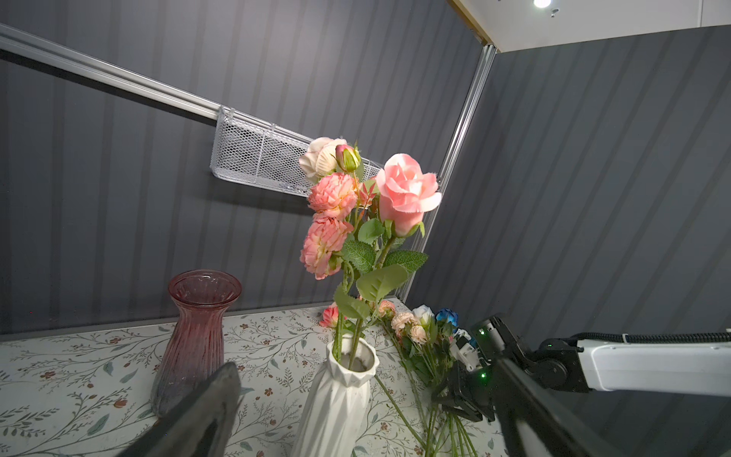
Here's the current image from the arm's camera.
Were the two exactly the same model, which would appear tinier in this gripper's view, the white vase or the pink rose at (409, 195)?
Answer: the white vase
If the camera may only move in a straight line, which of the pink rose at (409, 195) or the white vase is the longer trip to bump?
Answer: the white vase
